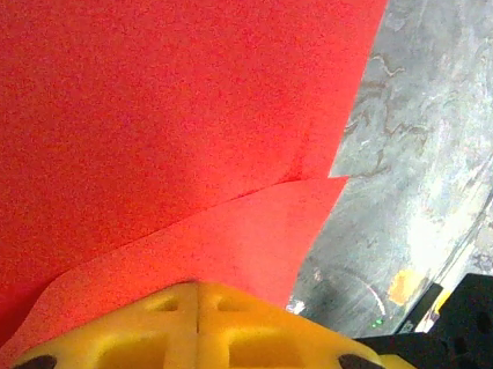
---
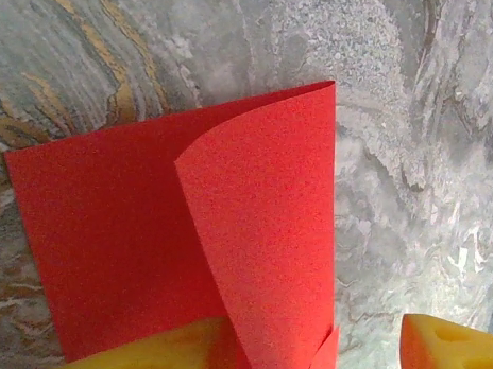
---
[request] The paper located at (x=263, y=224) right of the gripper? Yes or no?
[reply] no
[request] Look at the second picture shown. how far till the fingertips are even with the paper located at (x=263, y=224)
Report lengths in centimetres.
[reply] About 3.5 centimetres.
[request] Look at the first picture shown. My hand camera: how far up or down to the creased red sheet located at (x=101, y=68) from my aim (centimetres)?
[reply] Jog 5.5 centimetres up.
